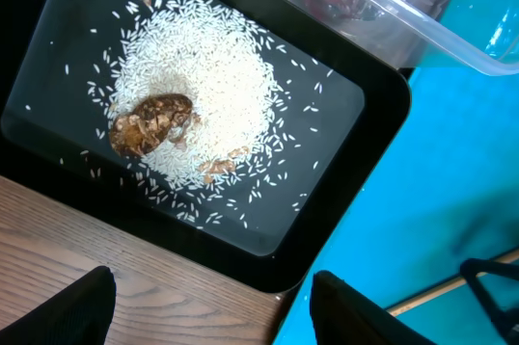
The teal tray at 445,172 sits 10.6 in from the camera.
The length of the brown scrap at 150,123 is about 2.6 in.
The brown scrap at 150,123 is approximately 1.2 in in width.
